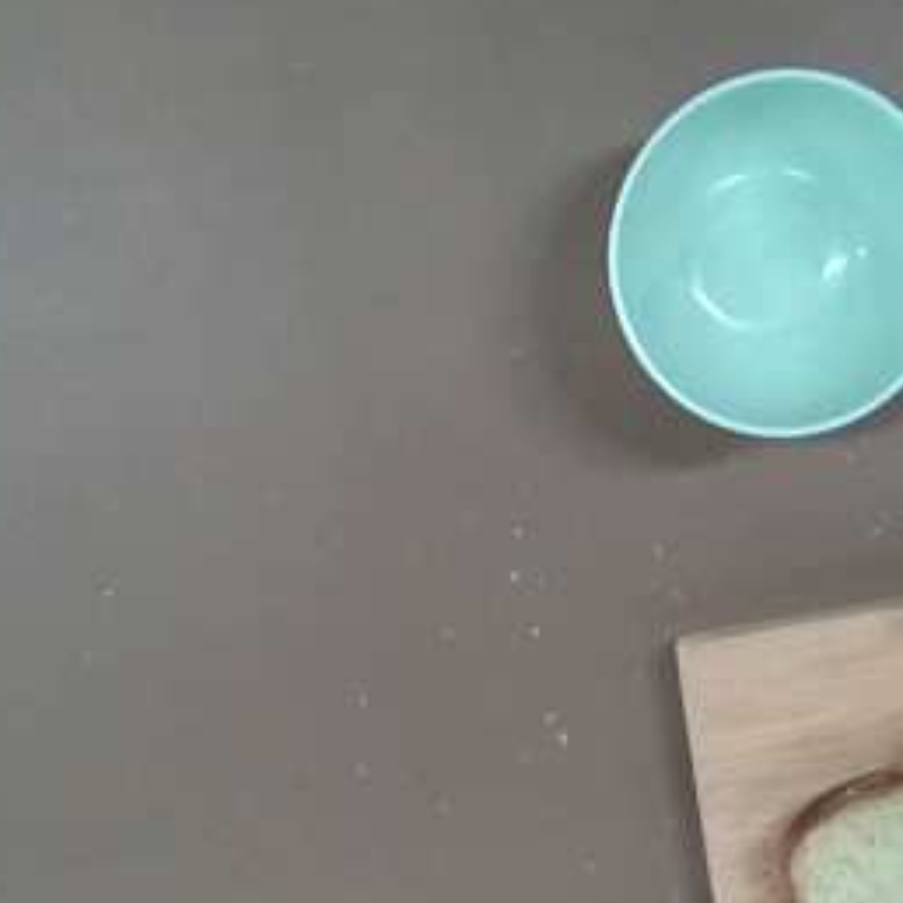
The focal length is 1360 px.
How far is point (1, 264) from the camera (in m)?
0.495
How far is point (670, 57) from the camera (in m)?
0.489
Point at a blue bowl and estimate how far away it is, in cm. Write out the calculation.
Pixel: (789, 229)
Edge pixels: (785, 71), (785, 435)
Size in the image = 435 - 71 = 364 px
Actual size: about 11.9 cm
Depth = focal length * actual size / size in the image = 1360 * 11.9 / 364 = 44.5 cm
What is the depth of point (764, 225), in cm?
48.8
